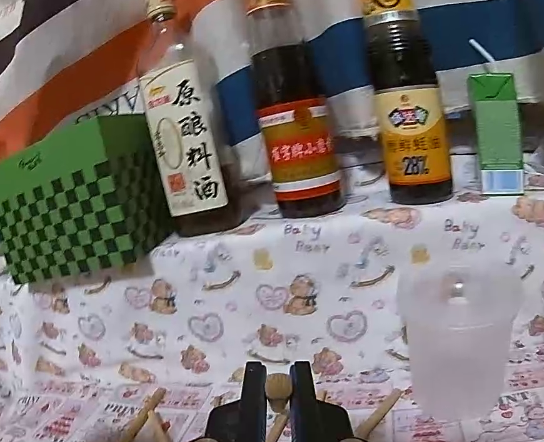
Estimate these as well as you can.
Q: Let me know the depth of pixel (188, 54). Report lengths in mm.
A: Approx. 325 millimetres.
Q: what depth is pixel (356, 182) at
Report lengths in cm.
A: Approx. 40.7 centimetres.
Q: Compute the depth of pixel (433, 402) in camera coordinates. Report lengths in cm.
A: Approx. 24.6 centimetres.
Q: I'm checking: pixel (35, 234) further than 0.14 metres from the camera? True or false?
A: True.
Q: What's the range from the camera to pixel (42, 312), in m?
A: Approx. 0.380 metres.
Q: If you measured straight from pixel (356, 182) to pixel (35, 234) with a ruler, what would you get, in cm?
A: Approx. 33.7 centimetres.
